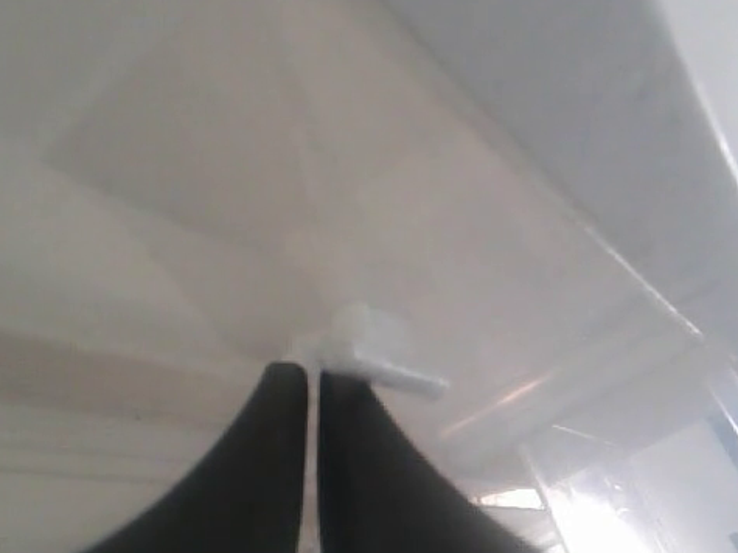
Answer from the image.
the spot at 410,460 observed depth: 3.5 inches.
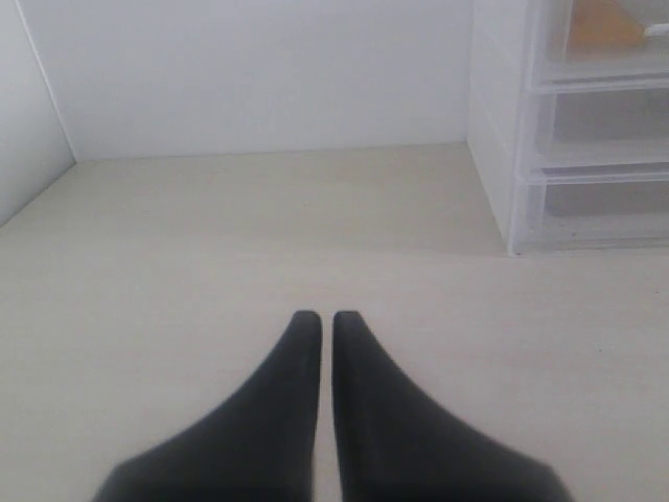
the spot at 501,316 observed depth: 15.3 inches.
